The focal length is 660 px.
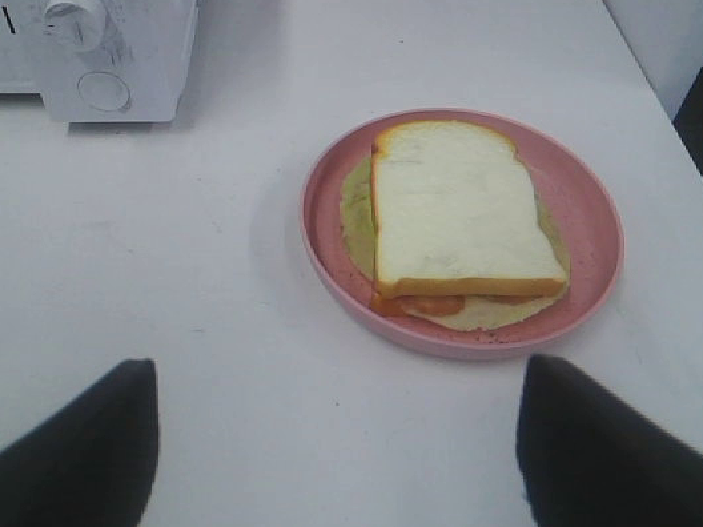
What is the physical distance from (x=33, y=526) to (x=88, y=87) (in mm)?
455

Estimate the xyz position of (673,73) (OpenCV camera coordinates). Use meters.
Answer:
(0.271, -0.160, 0.564)

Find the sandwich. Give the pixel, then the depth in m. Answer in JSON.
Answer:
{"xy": [454, 210], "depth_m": 0.409}

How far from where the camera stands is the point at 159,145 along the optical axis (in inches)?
20.06

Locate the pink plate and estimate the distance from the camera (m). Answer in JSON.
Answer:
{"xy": [586, 210], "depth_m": 0.459}

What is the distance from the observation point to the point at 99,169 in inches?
19.37

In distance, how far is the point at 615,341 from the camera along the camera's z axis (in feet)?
1.37

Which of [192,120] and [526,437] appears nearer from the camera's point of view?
[526,437]

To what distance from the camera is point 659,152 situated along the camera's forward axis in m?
0.53

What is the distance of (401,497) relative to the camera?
1.161 feet

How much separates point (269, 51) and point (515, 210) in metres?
0.30

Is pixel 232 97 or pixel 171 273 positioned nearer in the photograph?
pixel 171 273

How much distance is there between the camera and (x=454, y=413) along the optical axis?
38.4 centimetres

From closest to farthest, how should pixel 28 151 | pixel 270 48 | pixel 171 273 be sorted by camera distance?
pixel 171 273
pixel 28 151
pixel 270 48

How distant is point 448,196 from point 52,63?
11.32 inches

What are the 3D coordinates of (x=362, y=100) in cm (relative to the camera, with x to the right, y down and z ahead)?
(1.0, -13.7, 55.3)

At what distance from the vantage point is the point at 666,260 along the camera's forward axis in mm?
460

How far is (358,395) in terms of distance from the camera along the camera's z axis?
388 mm

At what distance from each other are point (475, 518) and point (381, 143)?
0.23 m
